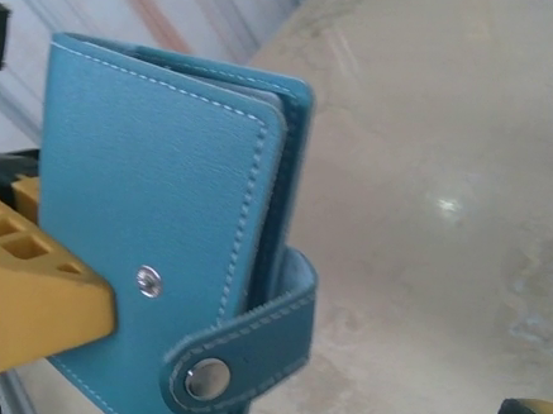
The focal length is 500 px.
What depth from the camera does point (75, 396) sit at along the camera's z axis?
0.47 metres

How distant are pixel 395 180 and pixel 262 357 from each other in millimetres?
367

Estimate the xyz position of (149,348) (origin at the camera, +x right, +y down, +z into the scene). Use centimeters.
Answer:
(-3.4, 3.8, 13.1)

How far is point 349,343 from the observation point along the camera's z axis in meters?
0.37

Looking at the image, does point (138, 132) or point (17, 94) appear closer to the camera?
point (138, 132)

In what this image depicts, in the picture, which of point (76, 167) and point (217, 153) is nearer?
point (217, 153)

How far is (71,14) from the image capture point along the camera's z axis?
630mm

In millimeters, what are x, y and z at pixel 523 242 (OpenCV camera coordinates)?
(173, 25, 361)

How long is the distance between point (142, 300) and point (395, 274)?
294mm

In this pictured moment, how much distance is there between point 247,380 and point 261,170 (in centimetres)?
4.6

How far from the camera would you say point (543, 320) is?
320 millimetres

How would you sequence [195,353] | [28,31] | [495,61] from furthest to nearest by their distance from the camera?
[28,31] > [495,61] > [195,353]

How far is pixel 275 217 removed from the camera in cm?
11.4

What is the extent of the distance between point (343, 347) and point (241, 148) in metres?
0.30

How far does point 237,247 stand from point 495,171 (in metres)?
0.35

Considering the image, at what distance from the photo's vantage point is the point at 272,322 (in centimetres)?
11.0

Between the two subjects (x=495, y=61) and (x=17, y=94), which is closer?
(x=495, y=61)

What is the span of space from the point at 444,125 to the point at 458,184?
0.242 feet

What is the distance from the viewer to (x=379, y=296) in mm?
387

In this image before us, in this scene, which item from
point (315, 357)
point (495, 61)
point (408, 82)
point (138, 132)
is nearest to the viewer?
point (138, 132)

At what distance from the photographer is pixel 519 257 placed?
1.163ft

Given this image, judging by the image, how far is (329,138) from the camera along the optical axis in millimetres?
538

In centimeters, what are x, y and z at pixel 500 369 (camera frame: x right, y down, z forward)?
(13.9, 10.1, 31.2)
